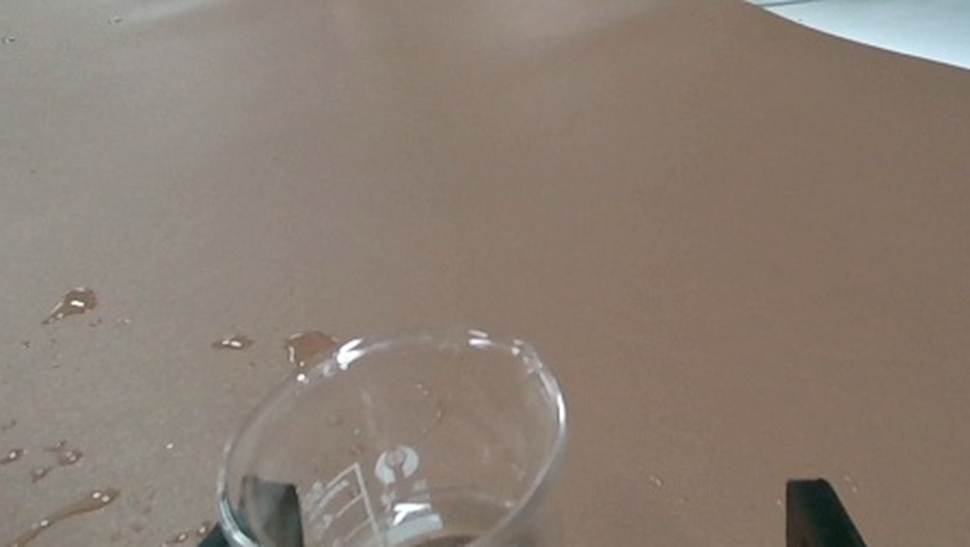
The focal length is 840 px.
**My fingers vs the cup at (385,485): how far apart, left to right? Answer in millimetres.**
Should be 35 mm to the left.

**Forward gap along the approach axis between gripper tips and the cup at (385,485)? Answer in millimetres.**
Looks like 17 mm.

